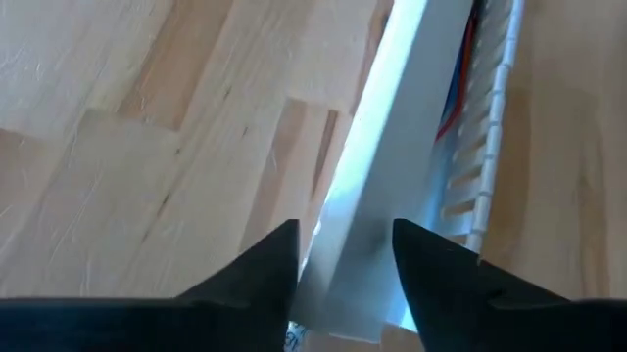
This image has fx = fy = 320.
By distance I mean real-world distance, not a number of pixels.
Distance, point (289, 185) to point (202, 275)?
about 5.4 cm

Estimate the depth separation of point (574, 20) relative to point (194, 241).
about 6.4 cm

Depth of point (202, 275) from the viewer?
about 13.5 cm

Which object lies further away from the lens, point (465, 287) or point (289, 185)?
point (289, 185)

Does point (72, 45) fall at a range of less than 33 cm from the camera? (Y/N)
Y

the depth at point (462, 272)?
about 6.7 cm

